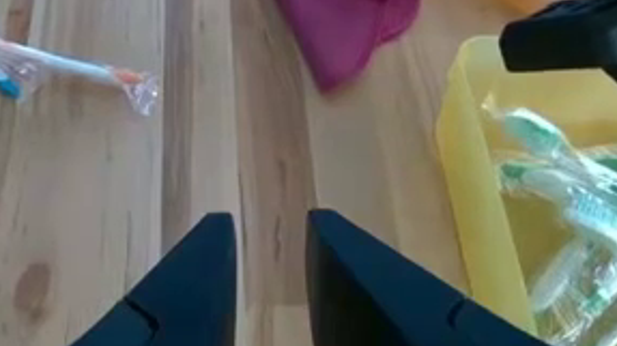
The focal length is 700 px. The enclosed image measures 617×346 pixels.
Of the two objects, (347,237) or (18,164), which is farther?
(18,164)

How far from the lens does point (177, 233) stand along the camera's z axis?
37.7cm

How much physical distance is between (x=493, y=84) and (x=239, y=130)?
15.0cm

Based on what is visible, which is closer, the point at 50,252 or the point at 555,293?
the point at 50,252

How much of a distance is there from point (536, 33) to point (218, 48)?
0.215 meters

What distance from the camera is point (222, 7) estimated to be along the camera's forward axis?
46.1 cm

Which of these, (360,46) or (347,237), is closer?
(347,237)

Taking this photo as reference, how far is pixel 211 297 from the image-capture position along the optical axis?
0.075 m

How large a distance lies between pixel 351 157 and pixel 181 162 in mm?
101

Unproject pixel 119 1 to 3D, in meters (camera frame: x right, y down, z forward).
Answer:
(-0.128, -0.116, 0.449)

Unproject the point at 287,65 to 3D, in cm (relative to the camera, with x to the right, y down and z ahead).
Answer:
(-1.5, -7.0, 44.6)

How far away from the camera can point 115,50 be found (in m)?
0.429

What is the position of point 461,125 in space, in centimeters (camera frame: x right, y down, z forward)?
(8.0, -2.6, 38.5)

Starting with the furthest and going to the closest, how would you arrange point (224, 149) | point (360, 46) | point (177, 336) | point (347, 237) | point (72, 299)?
point (360, 46) > point (224, 149) > point (72, 299) > point (347, 237) > point (177, 336)

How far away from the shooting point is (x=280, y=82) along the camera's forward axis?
0.438 meters

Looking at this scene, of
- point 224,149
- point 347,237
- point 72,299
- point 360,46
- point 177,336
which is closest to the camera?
point 177,336

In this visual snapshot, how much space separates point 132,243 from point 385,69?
0.199 metres

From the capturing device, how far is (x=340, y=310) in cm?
8.7

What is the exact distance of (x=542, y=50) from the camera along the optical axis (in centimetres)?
29.1

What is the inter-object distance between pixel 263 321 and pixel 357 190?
0.316 feet

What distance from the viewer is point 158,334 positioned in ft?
0.215

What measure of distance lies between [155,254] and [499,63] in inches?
8.61

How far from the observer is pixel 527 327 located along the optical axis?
318 millimetres
